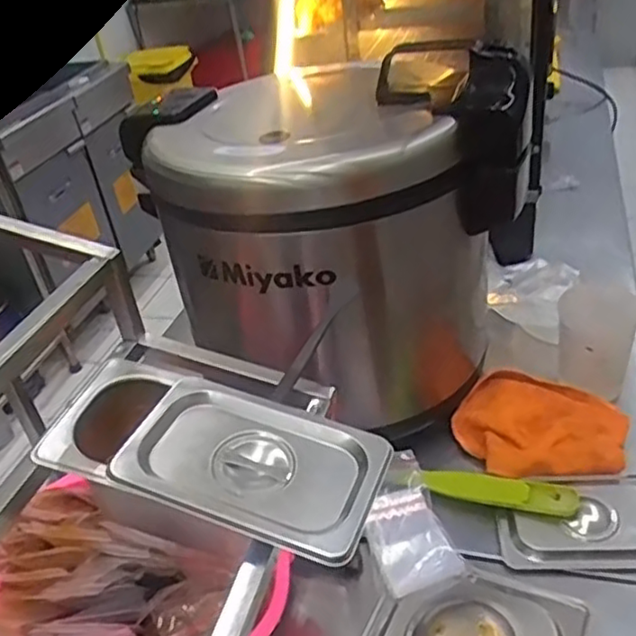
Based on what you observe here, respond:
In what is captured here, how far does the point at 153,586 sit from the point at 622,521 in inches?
17.38

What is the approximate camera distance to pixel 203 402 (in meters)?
0.491

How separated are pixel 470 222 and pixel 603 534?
0.518 metres

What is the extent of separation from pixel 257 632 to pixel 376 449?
166 millimetres

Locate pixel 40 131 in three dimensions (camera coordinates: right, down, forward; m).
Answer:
(-0.900, -0.602, 2.155)

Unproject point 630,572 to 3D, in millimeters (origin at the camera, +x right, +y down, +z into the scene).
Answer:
(286, 233, 610)

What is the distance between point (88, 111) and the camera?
2.312m

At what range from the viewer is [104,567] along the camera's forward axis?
0.565 metres

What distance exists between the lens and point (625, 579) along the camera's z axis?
1.992ft

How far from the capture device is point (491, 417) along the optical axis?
758 mm

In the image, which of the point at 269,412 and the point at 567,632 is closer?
the point at 269,412

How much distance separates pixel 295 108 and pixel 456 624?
770 mm

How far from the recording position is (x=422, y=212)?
0.662m

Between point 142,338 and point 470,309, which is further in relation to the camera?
point 470,309

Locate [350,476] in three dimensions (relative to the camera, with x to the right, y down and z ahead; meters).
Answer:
(0.022, 0.107, 0.450)

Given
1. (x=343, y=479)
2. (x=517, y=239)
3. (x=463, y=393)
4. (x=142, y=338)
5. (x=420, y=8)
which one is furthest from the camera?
(x=420, y=8)

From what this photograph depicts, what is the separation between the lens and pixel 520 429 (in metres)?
0.731

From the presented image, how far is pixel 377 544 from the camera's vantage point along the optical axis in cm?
66.8

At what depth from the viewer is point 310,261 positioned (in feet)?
2.306

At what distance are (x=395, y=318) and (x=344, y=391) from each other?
0.101 meters

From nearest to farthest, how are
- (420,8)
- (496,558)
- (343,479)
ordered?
(343,479)
(496,558)
(420,8)

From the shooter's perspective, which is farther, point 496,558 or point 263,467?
point 496,558

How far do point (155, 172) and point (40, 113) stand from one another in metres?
1.734
